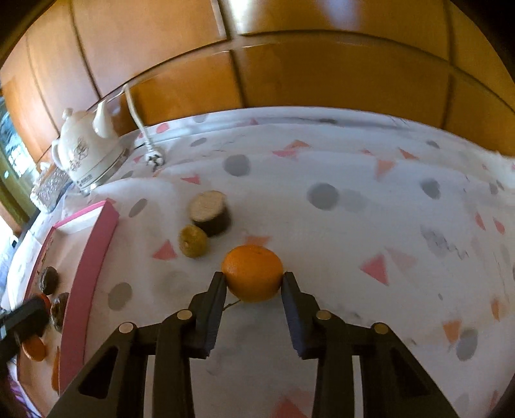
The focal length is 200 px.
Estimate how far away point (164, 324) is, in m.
0.07
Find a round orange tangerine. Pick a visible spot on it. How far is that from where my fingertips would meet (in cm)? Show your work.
Where the fingertips would meet: pixel (254, 278), depth ≈ 12.9 cm
Round orange tangerine: pixel (252, 272), depth ≈ 11.0 cm
Forward = object depth - fingertip depth = 11.0 - 12.9 = -1.9 cm
Right of the fingertips ≈ -0.2 cm
Down from the fingertips ≈ -0.9 cm
Straight-line distance = √(forward² + right² + down²) = √((-1.9)² + (-0.2)² + (-0.9)²) = 2.1 cm
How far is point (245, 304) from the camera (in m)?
0.13
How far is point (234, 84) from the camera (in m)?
0.28
